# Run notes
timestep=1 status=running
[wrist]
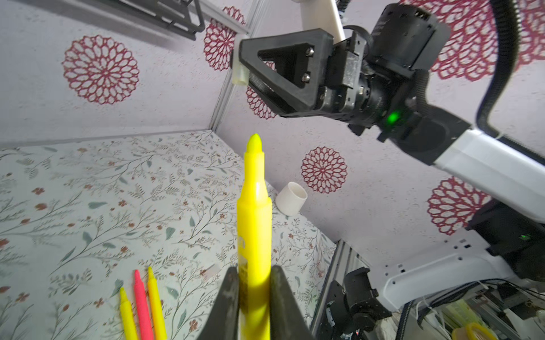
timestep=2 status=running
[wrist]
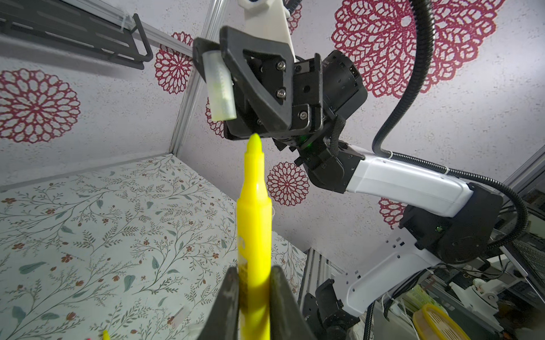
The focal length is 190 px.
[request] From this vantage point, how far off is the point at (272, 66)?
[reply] 15.8 cm.
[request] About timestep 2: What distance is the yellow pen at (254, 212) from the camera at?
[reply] 7.6 cm.
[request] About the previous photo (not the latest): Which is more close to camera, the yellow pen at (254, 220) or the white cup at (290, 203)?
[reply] The yellow pen.
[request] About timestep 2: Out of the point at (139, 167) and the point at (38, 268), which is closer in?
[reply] The point at (38, 268).
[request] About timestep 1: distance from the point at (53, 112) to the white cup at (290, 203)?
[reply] 69.6 cm.
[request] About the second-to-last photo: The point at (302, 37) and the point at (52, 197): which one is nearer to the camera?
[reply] The point at (302, 37).
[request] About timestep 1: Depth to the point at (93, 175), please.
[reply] 46.0 cm.
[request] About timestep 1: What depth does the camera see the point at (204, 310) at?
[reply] 36.1 cm.
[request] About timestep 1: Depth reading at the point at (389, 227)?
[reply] 64.9 cm.
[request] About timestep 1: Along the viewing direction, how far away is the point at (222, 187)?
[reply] 64.4 cm.
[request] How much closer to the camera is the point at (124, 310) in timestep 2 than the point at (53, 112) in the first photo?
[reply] 11.7 cm.
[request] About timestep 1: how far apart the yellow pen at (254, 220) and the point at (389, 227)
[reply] 75.2 cm.
